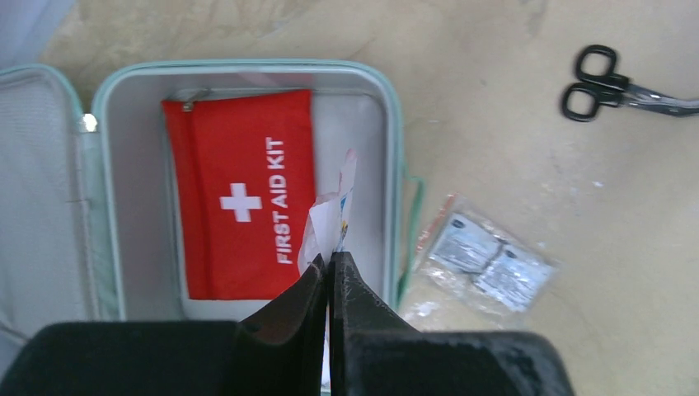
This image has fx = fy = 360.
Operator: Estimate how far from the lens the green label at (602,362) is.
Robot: no green label in view
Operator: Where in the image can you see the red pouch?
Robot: (240,194)
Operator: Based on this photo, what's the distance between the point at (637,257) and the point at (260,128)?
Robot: 35.7 centimetres
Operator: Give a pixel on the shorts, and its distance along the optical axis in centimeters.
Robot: not in this picture
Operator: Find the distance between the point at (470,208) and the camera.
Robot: 32.3 centimetres
